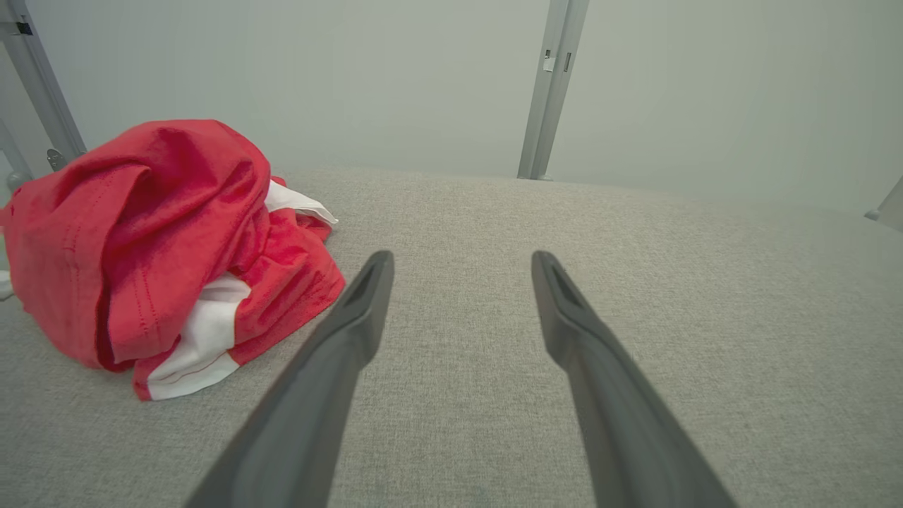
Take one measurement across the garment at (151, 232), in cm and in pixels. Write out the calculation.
Real span: about 13.6 cm
Edges: (96, 148), (240, 366)
Span in the image = sqrt((240 - 96)^2 + (366 - 148)^2) = 261 px
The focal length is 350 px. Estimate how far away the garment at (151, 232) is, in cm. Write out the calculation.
Depth = focal length * real span / span in the image = 350 * 13.6 / 261 = 18.2 cm
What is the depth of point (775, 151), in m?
0.782
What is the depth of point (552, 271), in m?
0.096
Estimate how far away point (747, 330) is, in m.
0.255
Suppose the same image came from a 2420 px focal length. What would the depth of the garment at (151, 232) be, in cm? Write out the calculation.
Depth = focal length * real span / span in the image = 2420 * 13.6 / 261 = 126.1 cm
